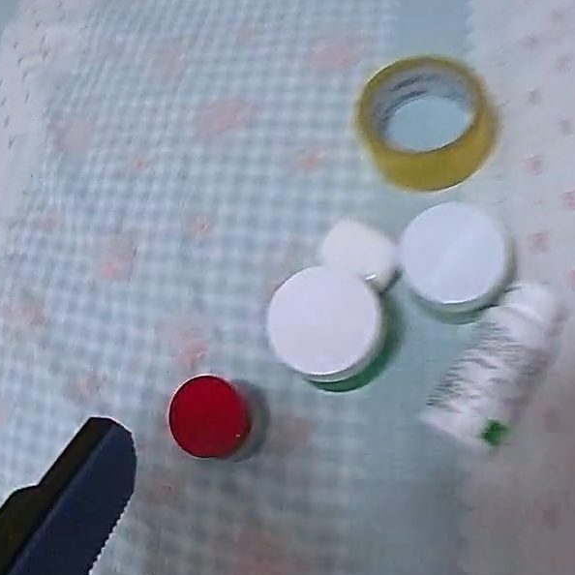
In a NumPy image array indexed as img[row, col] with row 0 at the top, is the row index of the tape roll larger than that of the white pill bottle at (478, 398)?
no
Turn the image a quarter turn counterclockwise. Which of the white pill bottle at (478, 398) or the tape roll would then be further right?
the white pill bottle
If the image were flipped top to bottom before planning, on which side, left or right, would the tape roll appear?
right
